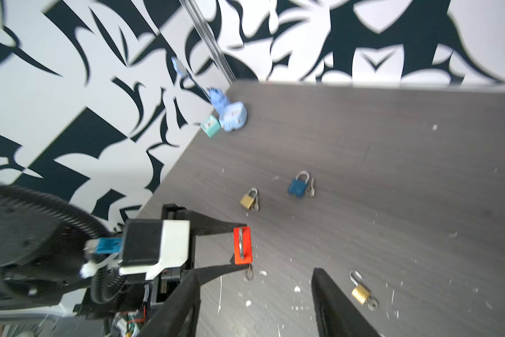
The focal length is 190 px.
Operator: How far apart are the jaw tips and the small brass padlock at (362, 294)?
A: 54.2 cm B: 17.9 cm C: 31.2 cm D: 10.3 cm
Robot: C
Operator: How far apart are the jaw tips and the blue padlock at (298, 186)?
A: 36.8 cm B: 67.4 cm
Robot: A
